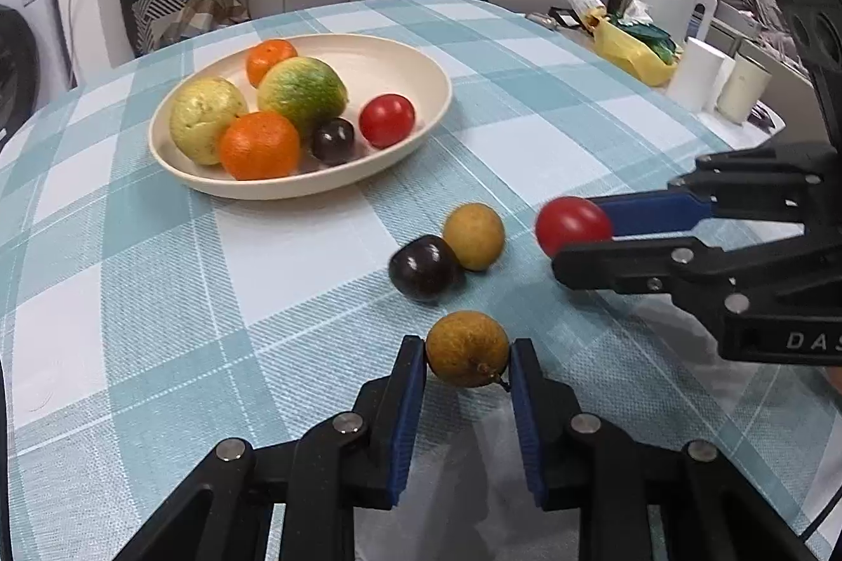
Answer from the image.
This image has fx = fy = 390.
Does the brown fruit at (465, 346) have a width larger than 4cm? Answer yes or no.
No.
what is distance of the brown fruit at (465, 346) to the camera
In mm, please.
Approximately 113mm.
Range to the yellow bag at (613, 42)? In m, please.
Approximately 0.588m.
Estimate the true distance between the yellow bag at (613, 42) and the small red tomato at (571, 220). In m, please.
Approximately 0.605m.
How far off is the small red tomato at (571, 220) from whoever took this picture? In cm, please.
Approximately 14.6cm.
